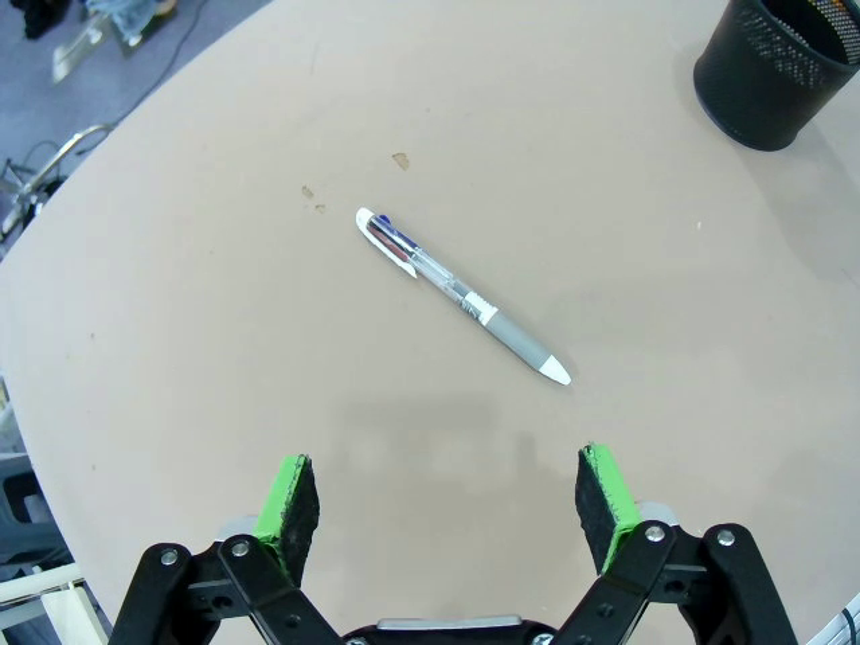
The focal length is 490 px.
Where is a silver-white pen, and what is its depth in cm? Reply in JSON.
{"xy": [464, 297], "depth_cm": 24.3}
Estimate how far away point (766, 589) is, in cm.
6.9
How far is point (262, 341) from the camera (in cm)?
26.4
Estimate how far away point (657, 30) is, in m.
0.252
